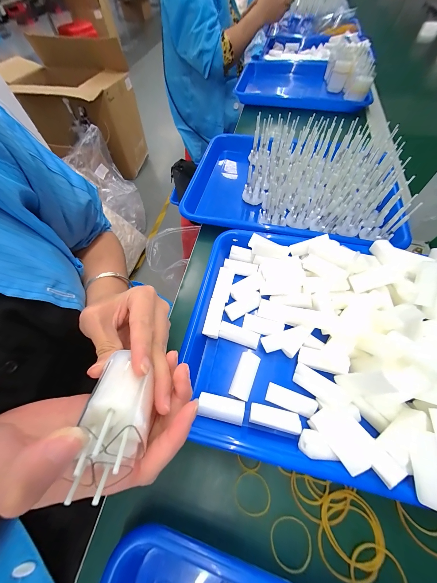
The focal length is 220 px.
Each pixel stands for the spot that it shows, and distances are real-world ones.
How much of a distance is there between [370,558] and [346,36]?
47.24 inches

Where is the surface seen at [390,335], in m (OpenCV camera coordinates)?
(0.152, 0.038, 0.189)

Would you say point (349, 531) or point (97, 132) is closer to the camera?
point (349, 531)

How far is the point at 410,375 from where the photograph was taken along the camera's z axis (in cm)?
17.8

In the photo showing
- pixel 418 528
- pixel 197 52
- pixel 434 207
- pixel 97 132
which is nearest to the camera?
pixel 418 528

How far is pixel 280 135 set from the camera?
386mm

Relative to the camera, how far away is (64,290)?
0.19 meters

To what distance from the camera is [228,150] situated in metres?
0.44

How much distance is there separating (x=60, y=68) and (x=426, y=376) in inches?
87.06

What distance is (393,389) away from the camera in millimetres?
165

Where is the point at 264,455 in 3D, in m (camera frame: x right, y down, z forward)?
(0.038, 0.135, 0.178)

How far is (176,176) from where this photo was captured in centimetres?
78.0

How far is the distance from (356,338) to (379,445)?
0.08 metres

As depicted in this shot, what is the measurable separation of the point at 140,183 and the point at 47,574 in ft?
7.47

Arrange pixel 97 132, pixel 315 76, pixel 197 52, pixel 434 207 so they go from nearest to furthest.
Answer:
1. pixel 434 207
2. pixel 315 76
3. pixel 197 52
4. pixel 97 132

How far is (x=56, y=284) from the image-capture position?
0.19 m

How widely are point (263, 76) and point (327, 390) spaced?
85.2 centimetres

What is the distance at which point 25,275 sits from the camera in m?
0.17

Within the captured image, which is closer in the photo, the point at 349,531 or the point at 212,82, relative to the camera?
the point at 349,531

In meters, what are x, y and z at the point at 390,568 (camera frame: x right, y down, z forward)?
(0.134, 0.215, 0.168)

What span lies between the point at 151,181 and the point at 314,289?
83.93 inches

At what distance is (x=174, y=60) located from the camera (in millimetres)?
802
